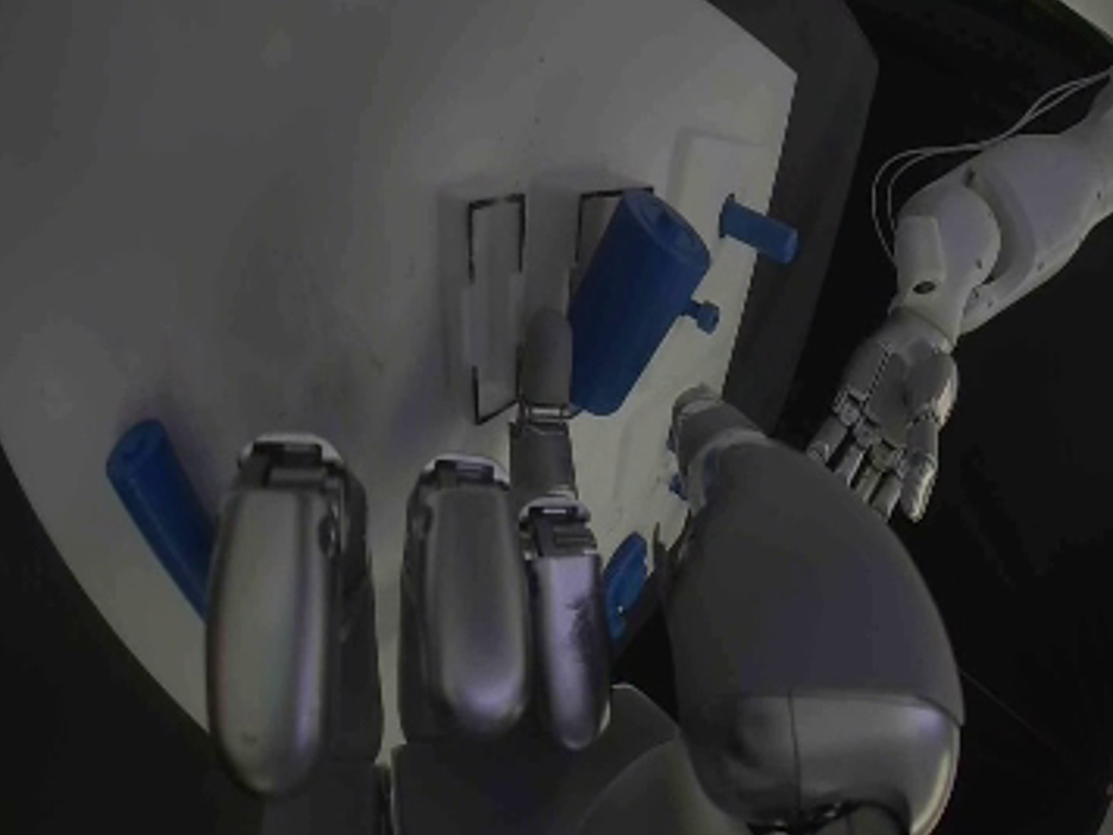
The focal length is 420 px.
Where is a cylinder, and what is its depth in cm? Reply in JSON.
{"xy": [648, 261], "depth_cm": 12.0}
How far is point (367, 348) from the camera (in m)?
0.093
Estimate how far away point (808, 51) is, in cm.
23.3
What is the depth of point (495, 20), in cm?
8.1
